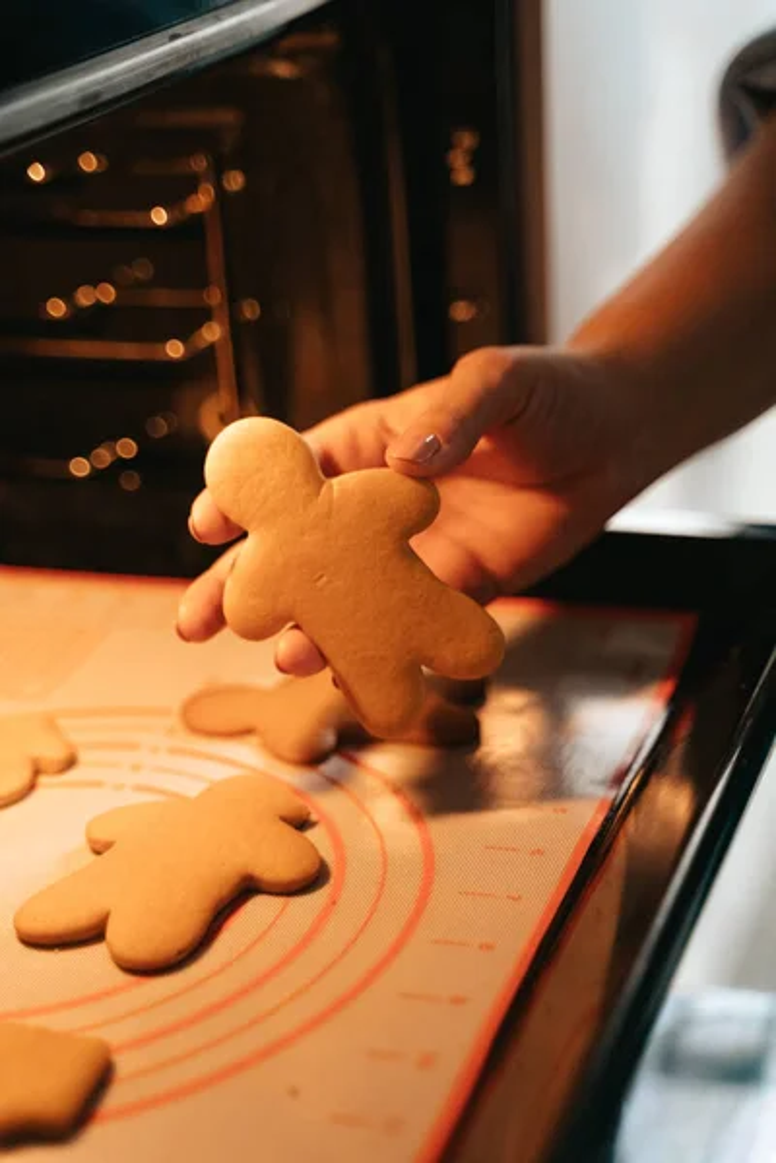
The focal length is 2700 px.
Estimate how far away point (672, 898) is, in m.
0.771
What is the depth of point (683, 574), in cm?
96.9
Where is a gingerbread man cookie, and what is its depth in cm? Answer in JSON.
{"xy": [342, 570], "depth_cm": 83.3}
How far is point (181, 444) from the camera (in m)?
1.131
